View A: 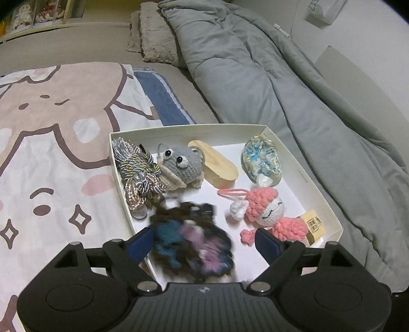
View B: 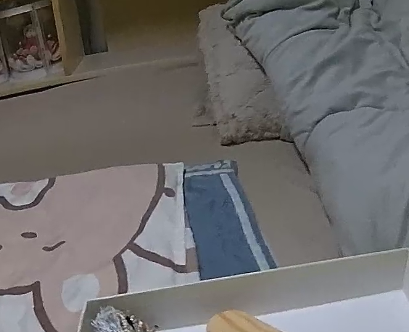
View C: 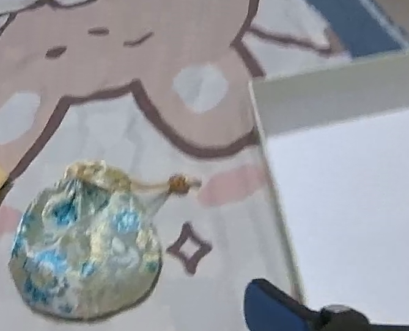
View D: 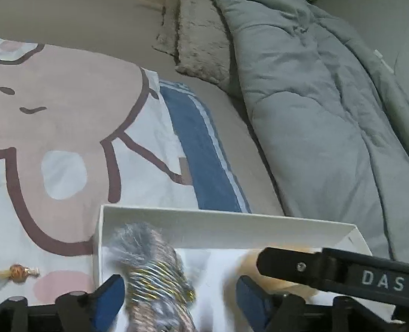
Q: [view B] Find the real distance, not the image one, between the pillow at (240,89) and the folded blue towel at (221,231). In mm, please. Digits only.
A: 365
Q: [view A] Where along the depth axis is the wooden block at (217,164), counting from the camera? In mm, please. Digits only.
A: 280
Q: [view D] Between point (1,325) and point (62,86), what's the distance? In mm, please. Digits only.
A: 313
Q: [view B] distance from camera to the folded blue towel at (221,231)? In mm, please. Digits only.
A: 542
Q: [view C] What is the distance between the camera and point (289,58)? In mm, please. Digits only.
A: 374
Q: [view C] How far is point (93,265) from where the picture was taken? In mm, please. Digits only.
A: 246
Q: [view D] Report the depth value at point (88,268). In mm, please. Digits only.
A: 177
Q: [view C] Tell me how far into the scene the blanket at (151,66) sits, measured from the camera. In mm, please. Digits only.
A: 395
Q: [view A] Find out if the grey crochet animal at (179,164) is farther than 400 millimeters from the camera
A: Nope
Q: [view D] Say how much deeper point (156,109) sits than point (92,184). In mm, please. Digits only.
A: 120
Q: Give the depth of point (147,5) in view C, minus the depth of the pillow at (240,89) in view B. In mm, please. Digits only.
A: -364
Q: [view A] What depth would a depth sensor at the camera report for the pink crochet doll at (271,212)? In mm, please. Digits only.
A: 237
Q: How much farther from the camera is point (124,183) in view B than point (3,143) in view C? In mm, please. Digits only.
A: 298
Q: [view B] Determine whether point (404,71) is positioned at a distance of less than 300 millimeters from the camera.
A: Nope
